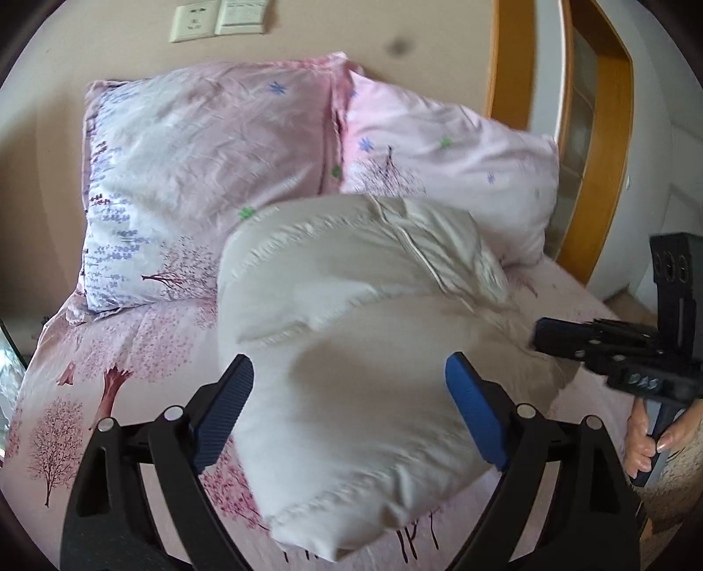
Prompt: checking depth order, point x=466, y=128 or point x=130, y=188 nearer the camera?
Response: It looks like point x=130, y=188 is nearer.

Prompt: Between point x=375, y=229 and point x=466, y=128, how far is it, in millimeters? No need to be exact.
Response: roughly 313 millimetres

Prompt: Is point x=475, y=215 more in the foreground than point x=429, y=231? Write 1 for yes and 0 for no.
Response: 0

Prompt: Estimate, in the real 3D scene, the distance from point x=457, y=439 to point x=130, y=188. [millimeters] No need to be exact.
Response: Best guess: 456 millimetres.

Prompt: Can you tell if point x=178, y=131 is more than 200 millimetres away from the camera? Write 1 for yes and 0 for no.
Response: 1

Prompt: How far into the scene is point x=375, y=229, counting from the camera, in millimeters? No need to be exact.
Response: Somewhere near 235 millimetres.

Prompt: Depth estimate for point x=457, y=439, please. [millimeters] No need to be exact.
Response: Somewhere near 106 millimetres.

